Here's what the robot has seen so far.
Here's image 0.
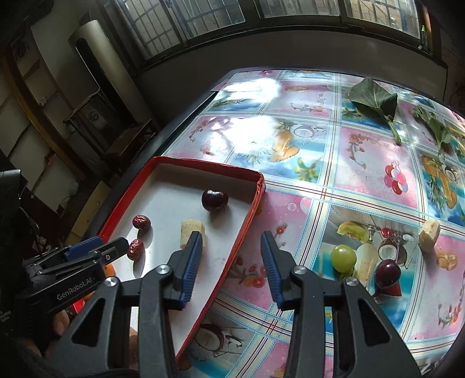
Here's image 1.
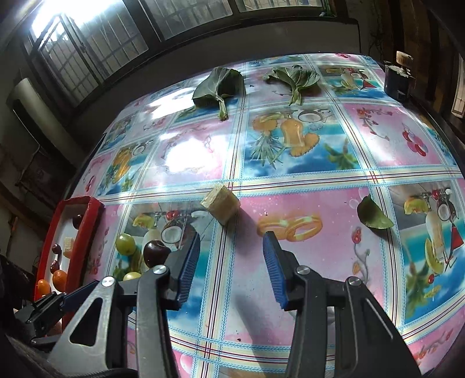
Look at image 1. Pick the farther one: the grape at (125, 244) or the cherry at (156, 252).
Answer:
I'd go with the grape.
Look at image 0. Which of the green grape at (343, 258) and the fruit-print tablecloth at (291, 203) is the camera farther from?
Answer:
The fruit-print tablecloth.
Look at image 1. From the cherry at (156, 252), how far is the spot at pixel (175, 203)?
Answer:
0.066 m or so.
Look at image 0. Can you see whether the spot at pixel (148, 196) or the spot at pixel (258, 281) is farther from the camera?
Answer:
The spot at pixel (148, 196), by depth.
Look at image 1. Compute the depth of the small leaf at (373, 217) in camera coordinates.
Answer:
Estimated at 0.112 m.
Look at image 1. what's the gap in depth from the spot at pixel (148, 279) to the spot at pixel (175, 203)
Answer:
Looks like 0.124 m.
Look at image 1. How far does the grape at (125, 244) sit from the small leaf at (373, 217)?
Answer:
Roughly 0.235 m.
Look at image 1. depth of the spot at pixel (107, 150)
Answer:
It's about 0.376 m away.
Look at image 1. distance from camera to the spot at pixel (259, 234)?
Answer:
Its depth is about 0.142 m.
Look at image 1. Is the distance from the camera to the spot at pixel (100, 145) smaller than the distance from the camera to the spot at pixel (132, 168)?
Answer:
No
